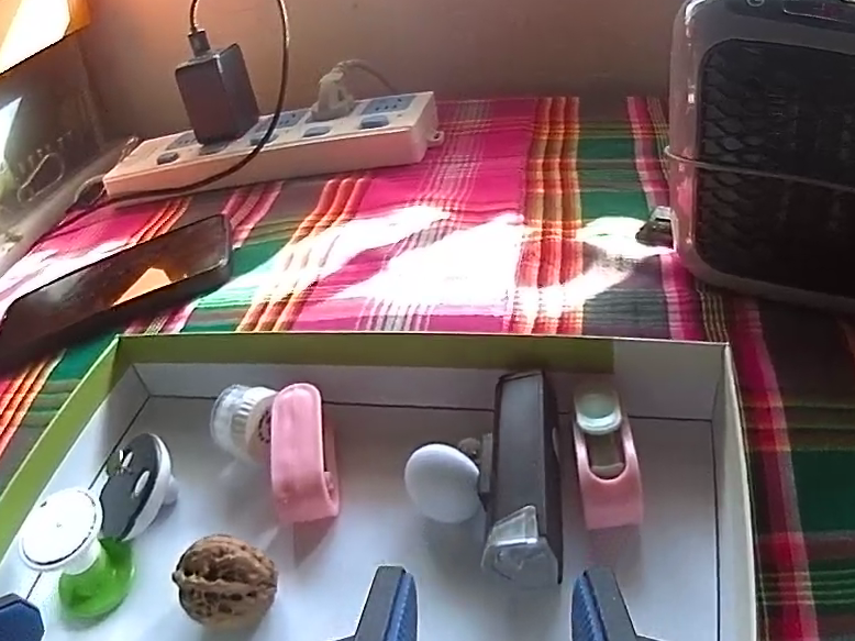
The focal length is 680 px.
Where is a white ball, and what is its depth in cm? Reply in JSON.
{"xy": [440, 476], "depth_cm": 20.2}
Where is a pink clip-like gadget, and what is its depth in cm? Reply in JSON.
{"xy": [306, 492], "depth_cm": 20.7}
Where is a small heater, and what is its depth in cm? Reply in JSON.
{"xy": [812, 103], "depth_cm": 20.6}
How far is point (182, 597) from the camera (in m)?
0.181
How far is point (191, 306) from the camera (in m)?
0.329
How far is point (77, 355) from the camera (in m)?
0.315
